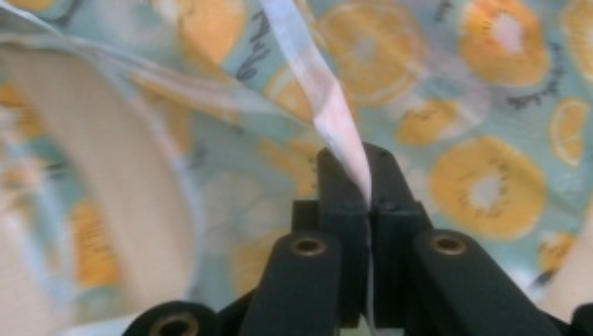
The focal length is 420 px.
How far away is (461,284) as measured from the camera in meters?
0.06

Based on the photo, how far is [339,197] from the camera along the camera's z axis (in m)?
0.08

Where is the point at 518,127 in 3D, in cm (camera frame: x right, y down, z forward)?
(10.3, -1.9, 19.1)

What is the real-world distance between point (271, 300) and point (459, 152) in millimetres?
155

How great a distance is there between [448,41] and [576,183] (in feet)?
0.29

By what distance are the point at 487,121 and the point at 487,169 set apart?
0.91 inches

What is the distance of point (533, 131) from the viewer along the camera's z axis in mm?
190

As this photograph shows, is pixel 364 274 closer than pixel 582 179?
Yes

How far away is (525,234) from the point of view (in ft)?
0.59

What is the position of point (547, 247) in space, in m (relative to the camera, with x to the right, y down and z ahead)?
(0.109, 0.035, 0.180)

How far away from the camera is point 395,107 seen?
19.9cm

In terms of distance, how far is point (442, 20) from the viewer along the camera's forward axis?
20.0 cm

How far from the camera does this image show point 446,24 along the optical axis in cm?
20.0

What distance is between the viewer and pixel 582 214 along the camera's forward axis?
185 mm

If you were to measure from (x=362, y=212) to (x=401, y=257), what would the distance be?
0.034 ft

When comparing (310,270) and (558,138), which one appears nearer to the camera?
(310,270)

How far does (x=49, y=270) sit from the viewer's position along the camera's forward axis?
7.32 inches

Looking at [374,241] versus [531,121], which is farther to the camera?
[531,121]

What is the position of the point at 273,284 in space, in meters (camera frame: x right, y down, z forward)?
(-0.003, 0.017, 0.063)

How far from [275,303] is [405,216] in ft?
0.10
